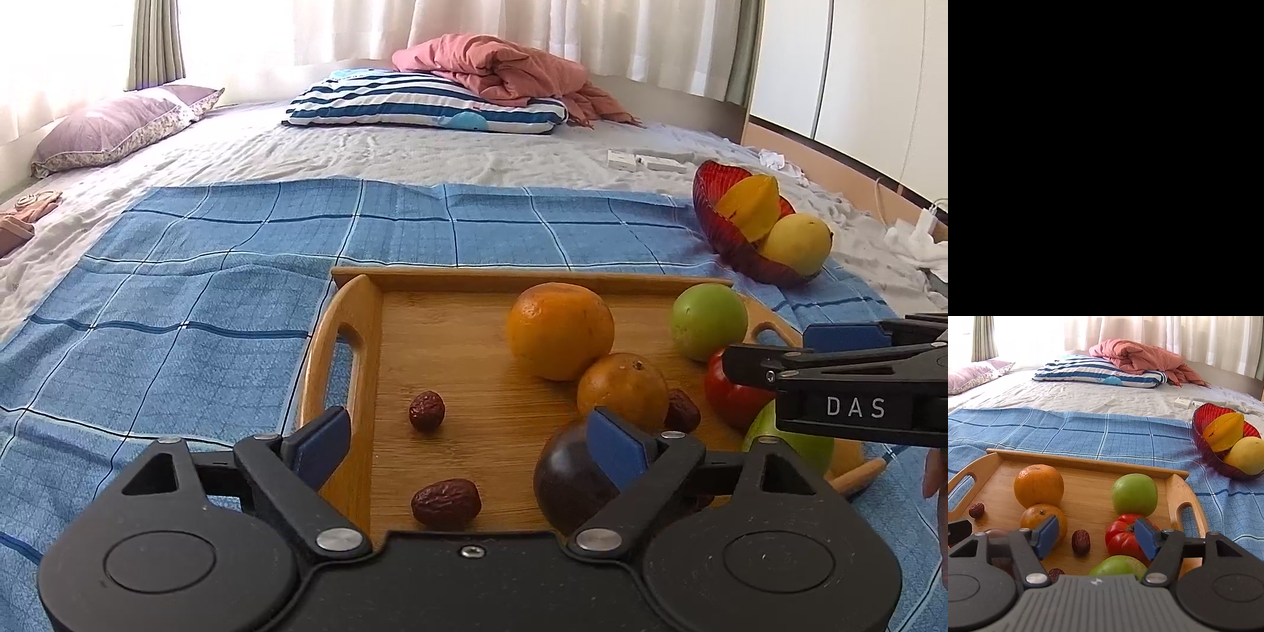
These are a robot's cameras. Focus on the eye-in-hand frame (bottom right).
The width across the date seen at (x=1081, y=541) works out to 0.022 m.
